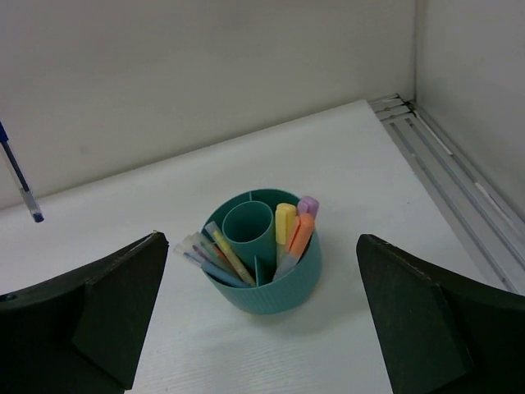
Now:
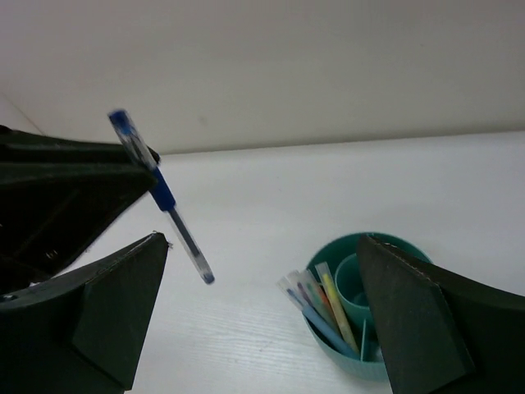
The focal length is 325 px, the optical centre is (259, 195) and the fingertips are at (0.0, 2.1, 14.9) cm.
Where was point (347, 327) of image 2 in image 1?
[244, 269]
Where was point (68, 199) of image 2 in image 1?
out of view
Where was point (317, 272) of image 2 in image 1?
[208, 233]
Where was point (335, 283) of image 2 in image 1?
[224, 233]
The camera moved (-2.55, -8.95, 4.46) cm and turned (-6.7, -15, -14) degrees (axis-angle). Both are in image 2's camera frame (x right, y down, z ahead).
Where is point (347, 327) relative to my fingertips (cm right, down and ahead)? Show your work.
In image 1: (244, 269)
Lens distortion: small
Corrected for the turn = (244, 269) rotated by (6.7, 15, 14) degrees = (316, 236)
Parallax in y = 236 - 327 = -91 px
Pixels from centre = 236 - 195 = 41 px
Depth = (focal length · move down - pixels from centre · move ahead) / parallax = (325 · (-8.95) - 41 · 4.46) / (-91) = (-2908.75 - 182.86) / (-91) = -3091.61 / (-91) = 34.0 cm
Right of the camera = (x - centre x) · depth / focal length = (347 - 259) · 34.0 / 325 = 9.2 cm
Down from the camera = (y - centre y) · depth / focal length = (327 - 195) · 34.0 / 325 = 13.8 cm
Offset = (right, down, depth) - fingertips = (9.2, 13.8, 34.0) - (0.0, 2.1, 14.9) = (9.2, 11.7, 19.1) cm
Would closing now pinch that exact spot? no
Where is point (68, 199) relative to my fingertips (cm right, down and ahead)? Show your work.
In image 1: out of view, so can't triangulate
Depth ≈ 16.0 cm
Right of the camera = (x - centre x) · depth / focal length = (68 - 259) · 16.0 / 325 = -9.4 cm
Down from the camera = (y - centre y) · depth / focal length = (199 - 195) · 16.0 / 325 = 0.2 cm
Offset = (right, down, depth) - fingertips = (-9.4, 0.2, 16.0) - (0.0, 2.1, 14.9) = (-9.4, -1.9, 1.1) cm
Would closing now pinch that exact spot? no
